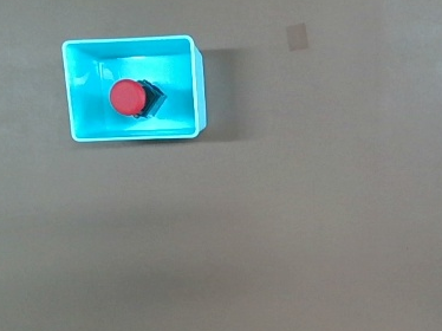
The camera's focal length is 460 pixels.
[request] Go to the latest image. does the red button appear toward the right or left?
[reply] left
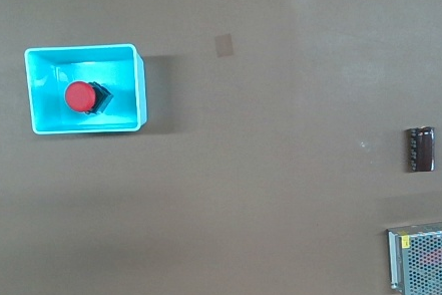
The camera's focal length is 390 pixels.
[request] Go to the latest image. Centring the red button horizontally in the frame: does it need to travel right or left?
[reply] right
